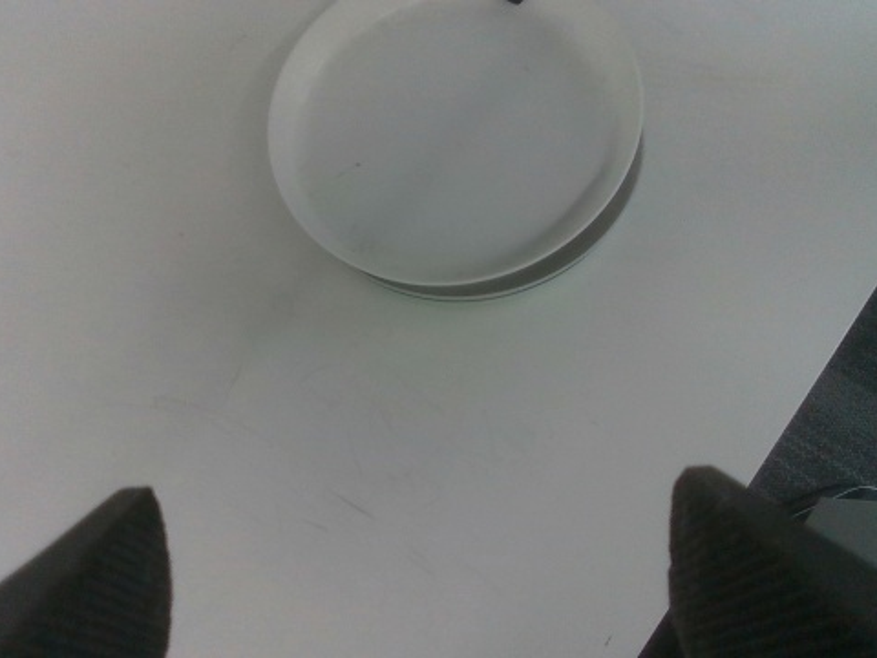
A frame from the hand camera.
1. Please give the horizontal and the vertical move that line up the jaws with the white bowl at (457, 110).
right: 3.1 centimetres, then up: 1.3 centimetres
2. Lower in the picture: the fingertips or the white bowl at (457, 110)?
the fingertips
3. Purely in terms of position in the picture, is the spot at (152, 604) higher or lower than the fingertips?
lower
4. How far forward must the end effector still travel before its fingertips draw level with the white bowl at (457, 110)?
38.1 centimetres
